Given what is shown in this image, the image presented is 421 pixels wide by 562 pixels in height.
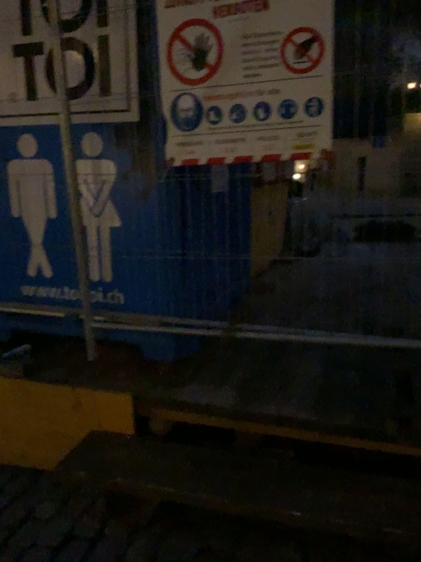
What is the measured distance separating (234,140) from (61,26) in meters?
0.87

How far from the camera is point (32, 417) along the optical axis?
2.15 meters

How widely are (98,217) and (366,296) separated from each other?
2020mm

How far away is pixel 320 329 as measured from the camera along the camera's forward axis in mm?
2797

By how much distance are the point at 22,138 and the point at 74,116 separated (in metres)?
0.28

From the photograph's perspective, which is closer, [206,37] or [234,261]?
[206,37]

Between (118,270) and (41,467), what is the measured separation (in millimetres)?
1025

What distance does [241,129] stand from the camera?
164 centimetres

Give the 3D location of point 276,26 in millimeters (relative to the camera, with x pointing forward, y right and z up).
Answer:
(1529, 217, 809)

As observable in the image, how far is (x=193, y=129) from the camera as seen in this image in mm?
1696

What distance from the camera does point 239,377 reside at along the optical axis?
209 cm

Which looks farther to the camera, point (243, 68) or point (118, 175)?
point (118, 175)

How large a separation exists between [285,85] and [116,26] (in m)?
0.73

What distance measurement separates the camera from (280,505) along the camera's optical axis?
1.53m

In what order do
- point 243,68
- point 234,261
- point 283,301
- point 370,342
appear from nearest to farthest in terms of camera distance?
1. point 243,68
2. point 370,342
3. point 234,261
4. point 283,301

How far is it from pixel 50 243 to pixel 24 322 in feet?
1.39

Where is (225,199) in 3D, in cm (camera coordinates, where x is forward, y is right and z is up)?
(267, 9, 43)

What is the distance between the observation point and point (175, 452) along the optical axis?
6.07 feet

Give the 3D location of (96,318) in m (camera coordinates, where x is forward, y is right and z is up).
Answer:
(2.06, -0.50, -0.19)

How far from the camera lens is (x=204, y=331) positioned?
75.7 inches

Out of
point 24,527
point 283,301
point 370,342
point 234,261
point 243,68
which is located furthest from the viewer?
point 283,301

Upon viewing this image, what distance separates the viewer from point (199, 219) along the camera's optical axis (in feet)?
7.07
